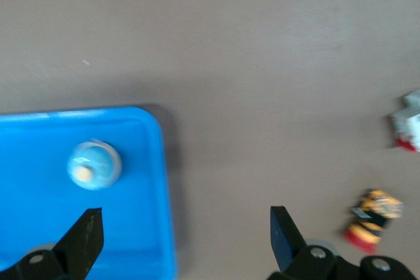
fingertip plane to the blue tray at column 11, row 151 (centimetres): 24
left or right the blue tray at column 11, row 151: left
